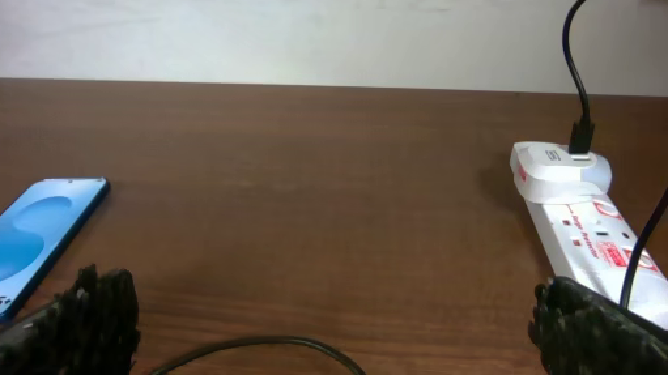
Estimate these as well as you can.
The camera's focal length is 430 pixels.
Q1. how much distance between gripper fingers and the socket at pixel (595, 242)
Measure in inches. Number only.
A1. 11.2

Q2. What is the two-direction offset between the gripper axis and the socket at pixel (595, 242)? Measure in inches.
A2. 7.2 right; 5.0 down

